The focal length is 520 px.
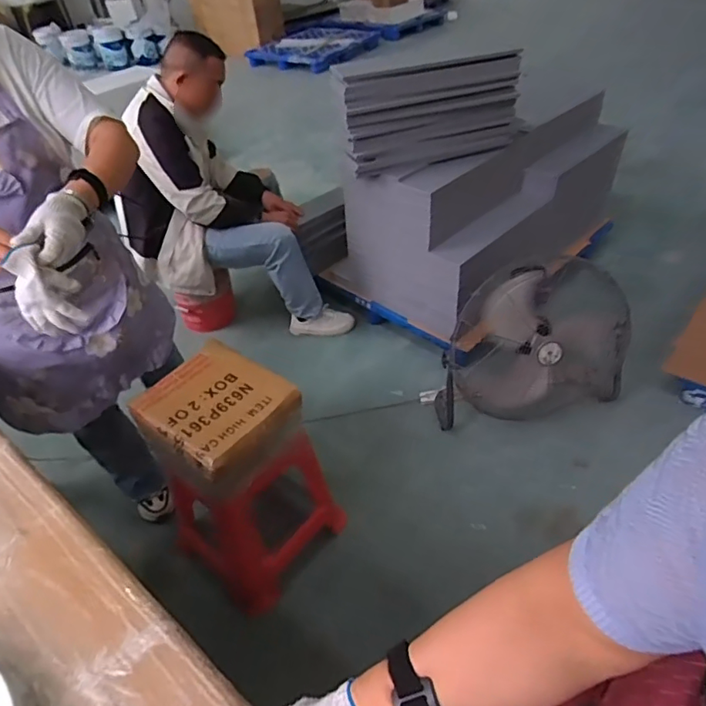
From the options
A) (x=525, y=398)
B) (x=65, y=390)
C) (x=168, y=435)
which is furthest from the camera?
(x=525, y=398)

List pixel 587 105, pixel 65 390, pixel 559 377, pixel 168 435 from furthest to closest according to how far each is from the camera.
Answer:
pixel 587 105, pixel 559 377, pixel 65 390, pixel 168 435

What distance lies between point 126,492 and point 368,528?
75.4cm

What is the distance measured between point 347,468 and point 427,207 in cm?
88.8

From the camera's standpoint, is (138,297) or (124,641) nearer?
(124,641)

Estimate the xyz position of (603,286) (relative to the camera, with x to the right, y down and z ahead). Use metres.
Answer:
(0.804, -0.214, 1.686)

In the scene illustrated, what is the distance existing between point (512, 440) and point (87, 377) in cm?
129.7

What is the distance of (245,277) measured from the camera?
8.191ft

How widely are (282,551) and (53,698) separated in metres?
0.824

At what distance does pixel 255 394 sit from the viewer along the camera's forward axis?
3.833 ft

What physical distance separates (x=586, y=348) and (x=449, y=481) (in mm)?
634

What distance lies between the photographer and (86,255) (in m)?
1.130

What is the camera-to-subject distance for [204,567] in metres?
1.532

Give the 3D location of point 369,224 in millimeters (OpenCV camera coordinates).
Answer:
(64, -495, 2024)

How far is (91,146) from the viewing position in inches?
39.62

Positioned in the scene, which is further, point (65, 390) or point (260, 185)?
point (260, 185)

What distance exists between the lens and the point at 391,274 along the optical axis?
2.052 metres

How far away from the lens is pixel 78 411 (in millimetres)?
1278

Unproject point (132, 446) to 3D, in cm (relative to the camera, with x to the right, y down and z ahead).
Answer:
(-65.2, 27.7, 155.4)

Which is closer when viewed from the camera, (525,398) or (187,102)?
(525,398)

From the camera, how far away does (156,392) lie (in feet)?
3.901

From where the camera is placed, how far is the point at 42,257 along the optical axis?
860 mm

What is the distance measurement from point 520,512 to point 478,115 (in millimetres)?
1300
